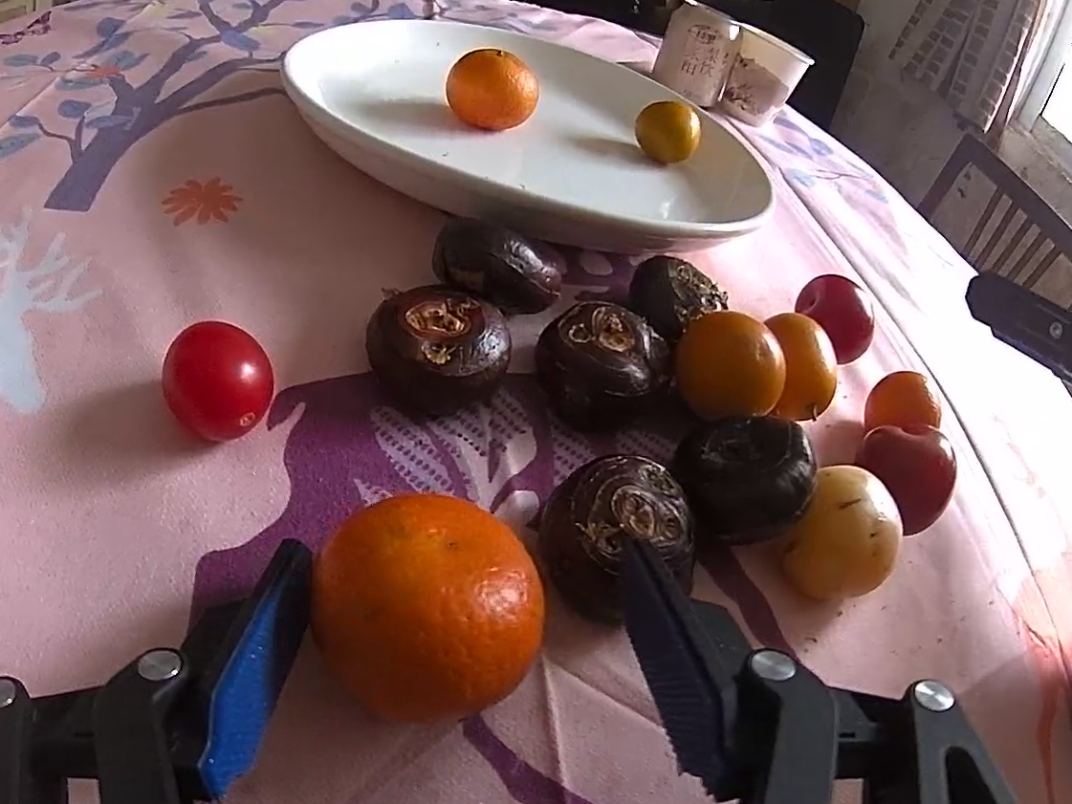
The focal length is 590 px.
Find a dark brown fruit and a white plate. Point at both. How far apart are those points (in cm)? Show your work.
Dark brown fruit: pixel (479, 256), depth: about 16.8 cm
White plate: pixel (569, 179), depth: about 26.4 cm
Offset across the image: about 7.9 cm
Depth offset = 26.4 - 16.8 = 9.6 cm
Distance = sqrt(offset across the image^2 + depth offset^2) = sqrt(7.9^2 + 9.6^2) = 12.4 cm
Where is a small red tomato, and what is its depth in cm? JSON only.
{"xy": [219, 377], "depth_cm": 13.0}
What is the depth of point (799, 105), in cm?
122.8
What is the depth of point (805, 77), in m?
1.172
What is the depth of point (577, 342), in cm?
16.8
